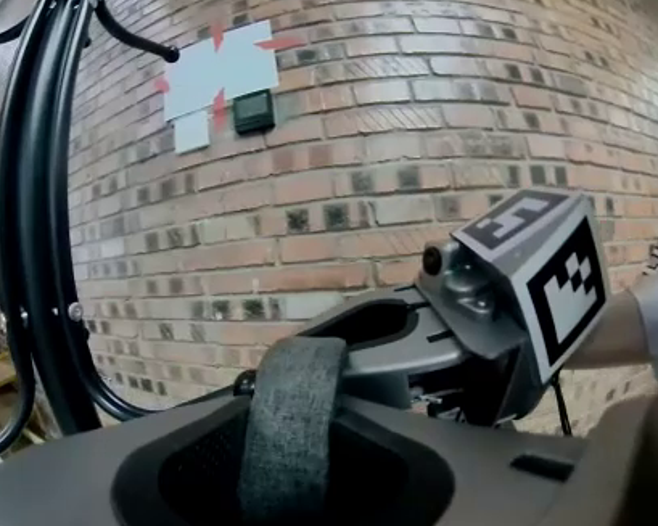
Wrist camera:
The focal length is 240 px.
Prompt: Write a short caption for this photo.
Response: A grey device with a fabric strap and black-and-white markers in front of a brick wall.

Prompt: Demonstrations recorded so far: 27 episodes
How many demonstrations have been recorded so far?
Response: 27 episodes

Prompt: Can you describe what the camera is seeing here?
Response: The view looks over a grey device with a dark fabric strap toward a brick wall. Pale sheets are stuck to the wall with red tape, beside a small dark square item. Black tubes run up the left side, and a block with black-and-white square markers sits on the right.

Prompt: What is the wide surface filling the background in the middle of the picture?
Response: A brick wall

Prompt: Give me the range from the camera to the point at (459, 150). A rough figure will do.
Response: 45cm

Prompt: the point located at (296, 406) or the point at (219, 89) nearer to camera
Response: the point located at (296, 406)

